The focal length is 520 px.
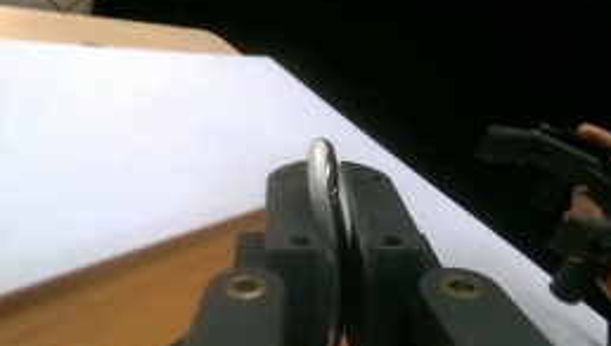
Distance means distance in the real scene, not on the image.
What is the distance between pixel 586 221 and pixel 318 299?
0.26m

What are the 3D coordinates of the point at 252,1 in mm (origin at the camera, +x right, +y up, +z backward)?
(-151, 483, -1439)

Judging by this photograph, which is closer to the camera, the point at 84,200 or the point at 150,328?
the point at 150,328

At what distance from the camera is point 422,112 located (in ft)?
4.17

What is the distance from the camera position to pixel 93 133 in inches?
13.51

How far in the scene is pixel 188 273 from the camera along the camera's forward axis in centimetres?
27.8

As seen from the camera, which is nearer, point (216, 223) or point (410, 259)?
point (410, 259)

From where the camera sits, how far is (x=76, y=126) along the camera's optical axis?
0.34m

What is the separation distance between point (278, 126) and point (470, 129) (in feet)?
2.73

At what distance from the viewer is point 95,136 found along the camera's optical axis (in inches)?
13.43

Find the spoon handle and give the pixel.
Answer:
(320, 200)

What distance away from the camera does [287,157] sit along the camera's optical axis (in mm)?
467

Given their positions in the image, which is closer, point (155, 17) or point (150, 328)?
point (150, 328)

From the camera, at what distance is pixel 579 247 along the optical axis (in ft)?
0.95

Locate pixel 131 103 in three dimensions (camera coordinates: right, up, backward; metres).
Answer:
(-0.139, 0.056, -0.403)

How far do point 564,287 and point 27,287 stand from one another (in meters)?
0.37

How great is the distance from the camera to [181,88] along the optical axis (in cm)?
46.7

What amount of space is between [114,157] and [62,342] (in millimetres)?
153
